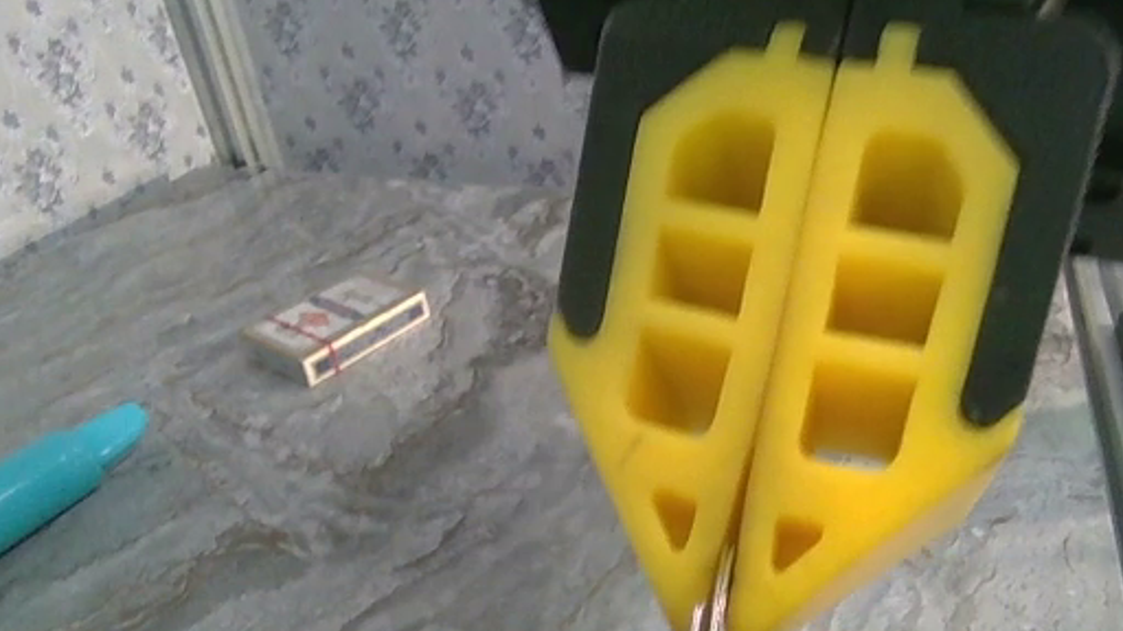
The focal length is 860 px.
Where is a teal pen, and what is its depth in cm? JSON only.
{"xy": [42, 478], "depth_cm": 37.2}
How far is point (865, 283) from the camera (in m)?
0.089
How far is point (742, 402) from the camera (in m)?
0.090
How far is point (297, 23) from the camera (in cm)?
75.0
